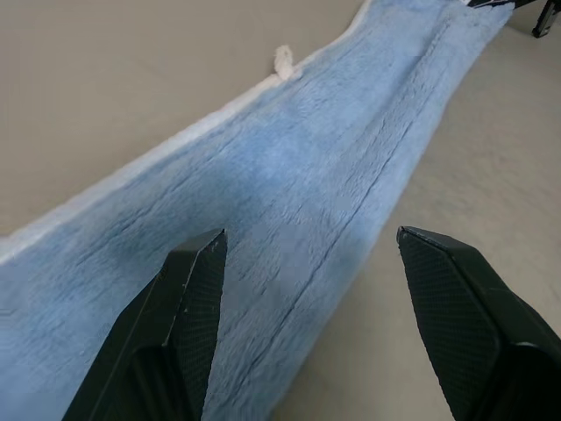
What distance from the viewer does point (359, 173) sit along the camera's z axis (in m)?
0.159

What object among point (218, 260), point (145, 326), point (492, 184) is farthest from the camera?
point (492, 184)

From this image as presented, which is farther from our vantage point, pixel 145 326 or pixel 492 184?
pixel 492 184

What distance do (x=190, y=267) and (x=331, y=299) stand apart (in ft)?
0.220

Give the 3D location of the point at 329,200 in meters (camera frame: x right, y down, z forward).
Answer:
(0.021, -0.005, 0.145)

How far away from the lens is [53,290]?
106 millimetres

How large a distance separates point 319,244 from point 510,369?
7.8 centimetres

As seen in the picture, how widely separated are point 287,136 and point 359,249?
0.062 meters

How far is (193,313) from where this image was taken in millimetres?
70

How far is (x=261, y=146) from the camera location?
0.153 metres

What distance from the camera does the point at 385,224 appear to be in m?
0.155

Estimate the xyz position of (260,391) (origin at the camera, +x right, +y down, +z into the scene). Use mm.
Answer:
(-5, 52, 100)

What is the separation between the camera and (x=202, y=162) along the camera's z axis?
0.138 m

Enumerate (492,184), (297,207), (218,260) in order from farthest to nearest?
(492,184) > (297,207) > (218,260)

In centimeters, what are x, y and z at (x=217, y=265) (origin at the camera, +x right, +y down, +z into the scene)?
(-1.6, 1.4, 9.0)

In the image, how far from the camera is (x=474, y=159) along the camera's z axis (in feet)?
0.670

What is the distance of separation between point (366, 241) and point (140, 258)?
8.7cm

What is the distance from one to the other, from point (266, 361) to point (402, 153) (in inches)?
4.98

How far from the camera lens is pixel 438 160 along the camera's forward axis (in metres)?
0.195

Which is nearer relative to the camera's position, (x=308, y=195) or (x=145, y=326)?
(x=145, y=326)

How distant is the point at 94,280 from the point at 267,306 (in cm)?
5.7

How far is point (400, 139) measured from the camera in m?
0.181
